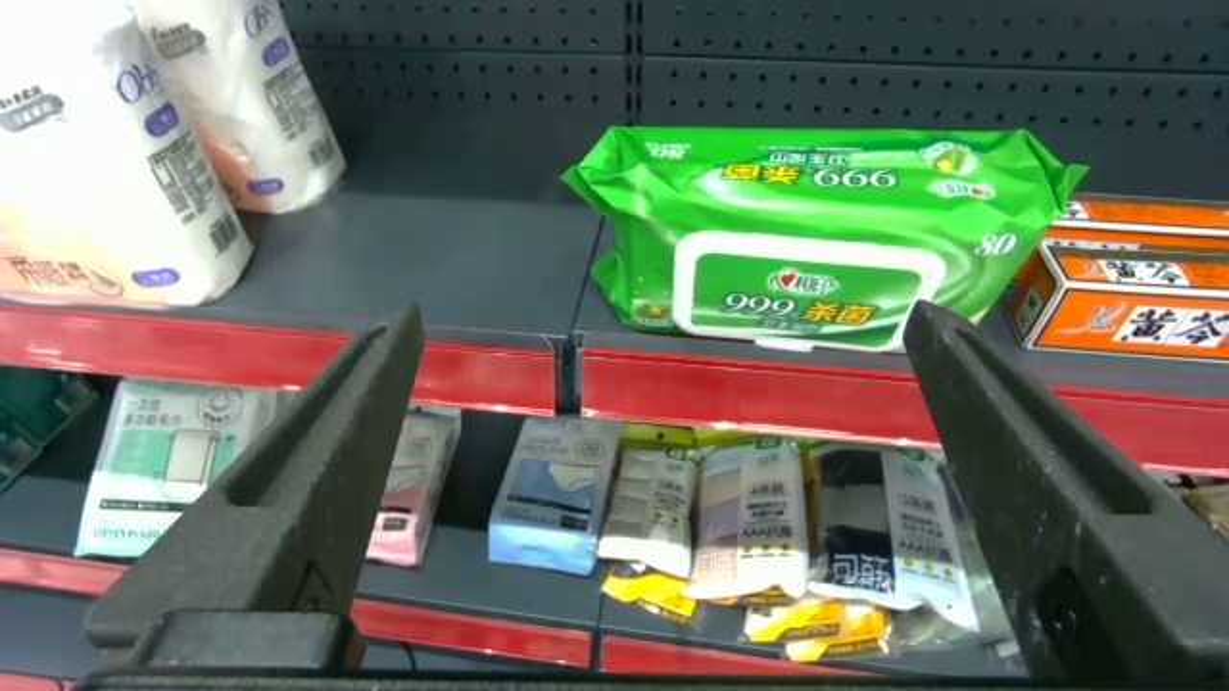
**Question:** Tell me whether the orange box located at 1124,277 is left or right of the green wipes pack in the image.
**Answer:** Right.

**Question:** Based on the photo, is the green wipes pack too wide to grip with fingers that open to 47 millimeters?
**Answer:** Yes.

